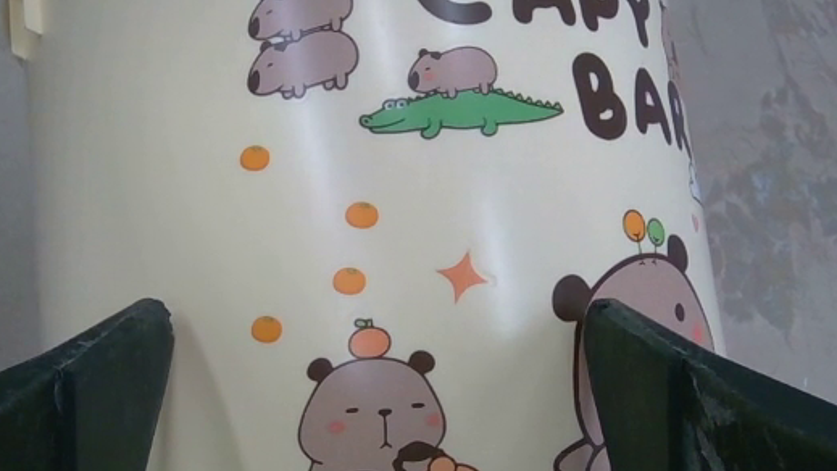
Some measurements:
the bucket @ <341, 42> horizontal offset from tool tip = left 0.8 cm
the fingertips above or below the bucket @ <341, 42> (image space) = below
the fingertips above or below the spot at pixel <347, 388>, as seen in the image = above
